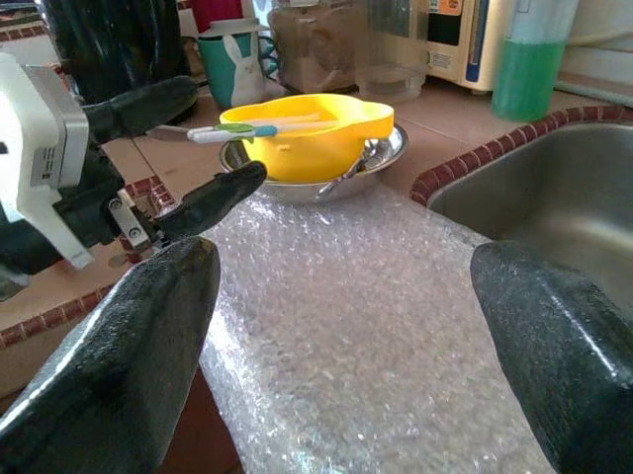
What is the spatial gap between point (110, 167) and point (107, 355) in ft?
0.561

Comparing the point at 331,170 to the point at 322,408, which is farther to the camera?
the point at 331,170

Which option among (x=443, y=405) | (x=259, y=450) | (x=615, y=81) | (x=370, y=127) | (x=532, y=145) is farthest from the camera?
(x=615, y=81)

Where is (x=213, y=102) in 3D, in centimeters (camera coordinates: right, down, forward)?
(-14.7, -18.7, 56.8)

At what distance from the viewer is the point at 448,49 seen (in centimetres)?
47.3

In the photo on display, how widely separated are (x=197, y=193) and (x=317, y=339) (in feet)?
0.349

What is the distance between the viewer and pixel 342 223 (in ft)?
0.952

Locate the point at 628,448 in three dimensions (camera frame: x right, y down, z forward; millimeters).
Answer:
(43, 30, 55)

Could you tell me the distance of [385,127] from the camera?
30.3 cm

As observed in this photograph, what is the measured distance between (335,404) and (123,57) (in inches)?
18.21

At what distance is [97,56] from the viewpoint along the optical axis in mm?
463

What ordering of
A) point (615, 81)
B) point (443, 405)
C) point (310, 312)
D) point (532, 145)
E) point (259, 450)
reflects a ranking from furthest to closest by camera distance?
point (615, 81)
point (532, 145)
point (310, 312)
point (259, 450)
point (443, 405)

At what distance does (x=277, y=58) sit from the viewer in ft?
1.823

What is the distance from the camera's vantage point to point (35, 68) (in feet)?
0.521

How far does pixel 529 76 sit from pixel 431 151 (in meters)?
0.129

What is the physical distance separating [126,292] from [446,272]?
20.1 centimetres

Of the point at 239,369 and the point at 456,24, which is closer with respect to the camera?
the point at 239,369

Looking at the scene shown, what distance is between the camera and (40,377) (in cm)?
5.6

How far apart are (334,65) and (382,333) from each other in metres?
0.408

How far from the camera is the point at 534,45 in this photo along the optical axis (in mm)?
388

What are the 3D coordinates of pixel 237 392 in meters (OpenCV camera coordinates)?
(-0.042, 0.087, 0.215)

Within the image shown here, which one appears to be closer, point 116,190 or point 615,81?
point 116,190

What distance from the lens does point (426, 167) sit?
1.232 feet
